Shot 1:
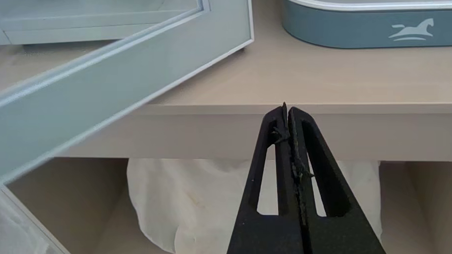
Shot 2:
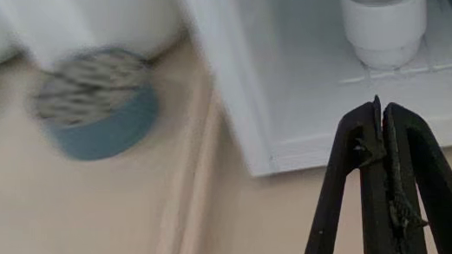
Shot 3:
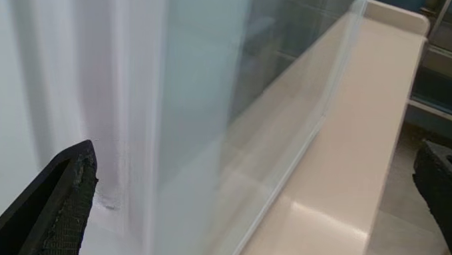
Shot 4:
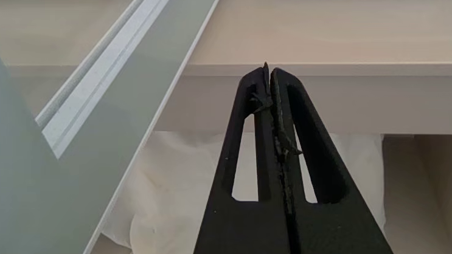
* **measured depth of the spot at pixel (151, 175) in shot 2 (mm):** 562
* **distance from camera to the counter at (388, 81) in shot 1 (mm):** 365
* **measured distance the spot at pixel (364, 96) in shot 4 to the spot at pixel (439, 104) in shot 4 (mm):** 77
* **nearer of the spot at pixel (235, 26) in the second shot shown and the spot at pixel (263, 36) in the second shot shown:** spot at pixel (235, 26) in the second shot shown
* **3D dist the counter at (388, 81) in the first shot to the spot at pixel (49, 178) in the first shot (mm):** 639
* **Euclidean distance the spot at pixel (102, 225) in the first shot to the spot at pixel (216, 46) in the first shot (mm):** 629
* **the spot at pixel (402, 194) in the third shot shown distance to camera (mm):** 2068
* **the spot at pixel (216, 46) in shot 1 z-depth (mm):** 405
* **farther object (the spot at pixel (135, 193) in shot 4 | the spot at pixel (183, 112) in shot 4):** spot at pixel (135, 193) in shot 4
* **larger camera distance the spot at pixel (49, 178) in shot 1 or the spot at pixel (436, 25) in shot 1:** spot at pixel (49, 178) in shot 1
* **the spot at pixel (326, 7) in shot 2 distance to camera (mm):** 571
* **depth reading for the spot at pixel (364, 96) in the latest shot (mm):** 377
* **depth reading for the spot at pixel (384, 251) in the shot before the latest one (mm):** 1767
